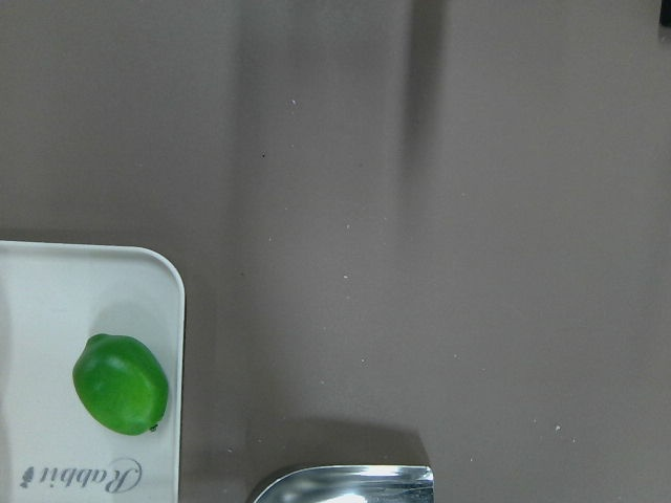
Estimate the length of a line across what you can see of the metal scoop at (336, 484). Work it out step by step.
Real size ≈ 12.3 cm
Endpoints: (269, 484), (433, 484)
Apparent size = 433 − 269 = 164 px
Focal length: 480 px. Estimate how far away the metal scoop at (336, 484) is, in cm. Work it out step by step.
Distance = focal length × real size ÷ apparent size = 480 × 12.3 ÷ 164 = 36.0 cm
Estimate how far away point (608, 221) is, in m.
0.357
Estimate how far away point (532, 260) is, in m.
0.357
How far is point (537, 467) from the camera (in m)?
0.372
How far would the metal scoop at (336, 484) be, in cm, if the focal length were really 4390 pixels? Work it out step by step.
Distance = focal length × real size ÷ apparent size = 4390 × 12.3 ÷ 164 = 329.2 cm
